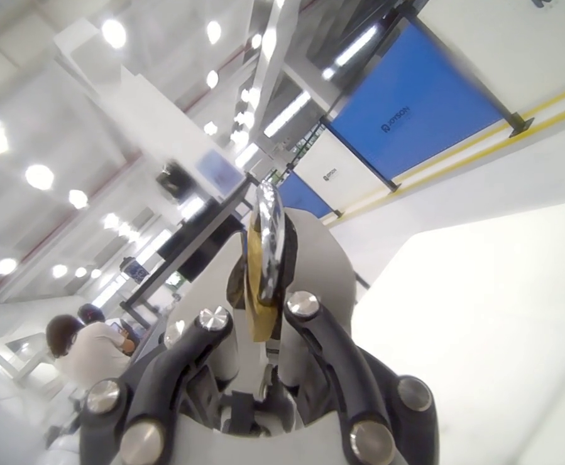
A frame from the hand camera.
distance from camera to the spot at pixel (85, 140)? Report lengths in m. Answer: Maybe 3.13 m.
The spot at pixel (437, 128) vs the spot at pixel (84, 58): is the first one nearer the camera? (yes/no) Answer: No.
At what distance from the camera does the spot at pixel (285, 139) appear? Report lengths in m. Answer: Looks like 5.61 m.
From the camera's point of view, which is nearer: the spot at pixel (322, 168) or the spot at pixel (169, 224)? Answer: The spot at pixel (322, 168) is nearer.
